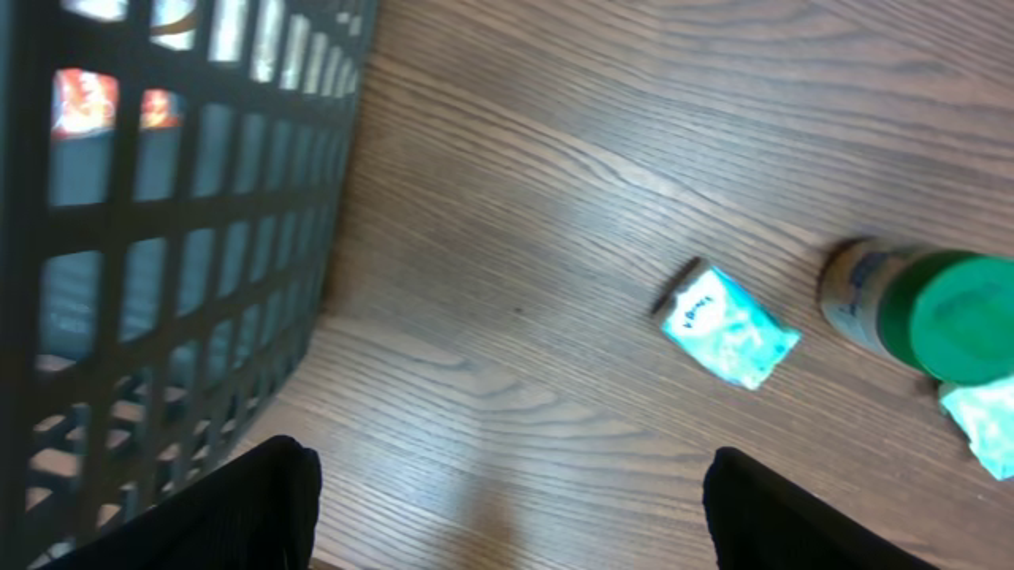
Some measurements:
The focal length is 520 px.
**Question:** Would pushing the teal wipes pack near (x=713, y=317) toward the green round lid send it rightward in this image?
[A] yes [B] no
**Answer:** A

**Question:** Sweeping sideways from the photo's centre, which direction gets you to the green round lid before you hit the edge, right or left?
[A] right [B] left
**Answer:** A

**Question:** Relative to the teal wipes pack, is the camera's pointing error a rightward one?
[A] no [B] yes
**Answer:** A

